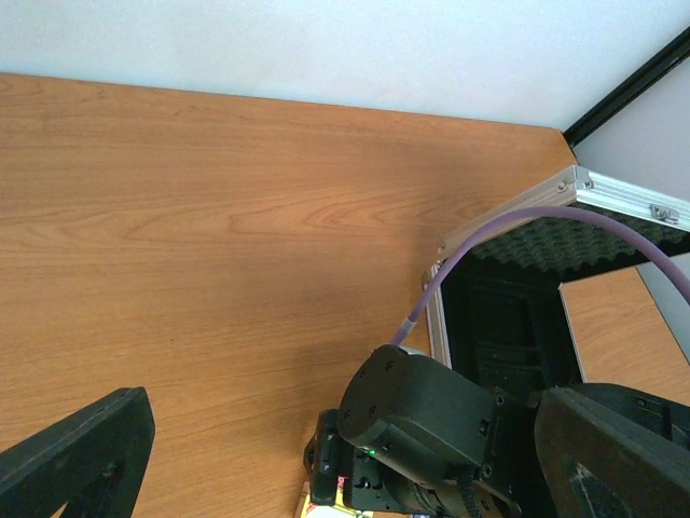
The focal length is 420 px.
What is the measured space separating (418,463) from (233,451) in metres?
0.22

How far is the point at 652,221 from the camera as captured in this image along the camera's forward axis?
366mm

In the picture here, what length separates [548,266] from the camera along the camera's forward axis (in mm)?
544

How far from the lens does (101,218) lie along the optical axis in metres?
0.43

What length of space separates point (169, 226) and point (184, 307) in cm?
9.3

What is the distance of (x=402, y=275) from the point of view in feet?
1.76

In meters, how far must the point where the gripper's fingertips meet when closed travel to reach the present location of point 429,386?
0.12

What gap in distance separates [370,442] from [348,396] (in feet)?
0.12

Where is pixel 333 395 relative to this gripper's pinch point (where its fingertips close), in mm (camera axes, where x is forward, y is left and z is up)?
(338, 8, -104)

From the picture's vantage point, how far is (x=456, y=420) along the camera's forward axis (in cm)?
20.3

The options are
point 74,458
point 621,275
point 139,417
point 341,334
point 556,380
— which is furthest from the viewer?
point 621,275

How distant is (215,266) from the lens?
17.68 inches

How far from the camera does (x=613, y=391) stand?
0.20 metres

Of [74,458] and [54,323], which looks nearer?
[74,458]

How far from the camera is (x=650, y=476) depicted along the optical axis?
62 millimetres

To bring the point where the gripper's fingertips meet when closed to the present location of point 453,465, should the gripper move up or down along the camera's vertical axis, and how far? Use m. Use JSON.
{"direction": "down", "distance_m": 0.068}

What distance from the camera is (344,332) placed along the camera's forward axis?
470mm

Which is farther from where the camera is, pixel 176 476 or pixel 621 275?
pixel 621 275

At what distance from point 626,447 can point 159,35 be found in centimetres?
54.8

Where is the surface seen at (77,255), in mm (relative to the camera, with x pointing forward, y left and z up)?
(401, 253, 6)

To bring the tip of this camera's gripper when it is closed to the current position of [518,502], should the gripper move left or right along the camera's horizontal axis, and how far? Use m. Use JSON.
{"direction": "right", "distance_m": 0.083}

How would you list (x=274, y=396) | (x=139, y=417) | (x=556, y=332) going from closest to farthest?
(x=139, y=417), (x=274, y=396), (x=556, y=332)

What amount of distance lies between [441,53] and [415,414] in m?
0.56

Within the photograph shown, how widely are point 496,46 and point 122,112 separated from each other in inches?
20.42

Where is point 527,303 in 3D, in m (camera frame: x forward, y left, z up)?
(0.565, -0.251, -0.057)

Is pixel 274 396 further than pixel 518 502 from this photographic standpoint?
Yes

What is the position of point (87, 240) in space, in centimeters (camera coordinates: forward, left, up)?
(41.1, 24.9, 2.1)
